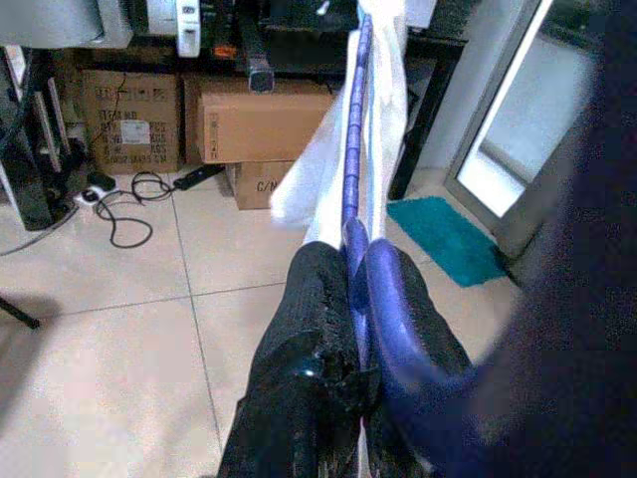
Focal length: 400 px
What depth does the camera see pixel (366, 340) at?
7.7 centimetres.

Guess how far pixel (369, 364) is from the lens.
7.2 centimetres.

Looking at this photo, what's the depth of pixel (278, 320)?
7.2 centimetres.

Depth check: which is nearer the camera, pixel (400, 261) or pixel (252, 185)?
Pixel (400, 261).

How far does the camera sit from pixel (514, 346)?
6.5 centimetres.

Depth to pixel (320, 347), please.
6.3 centimetres.

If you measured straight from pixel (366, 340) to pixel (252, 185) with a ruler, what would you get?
139.5 centimetres.

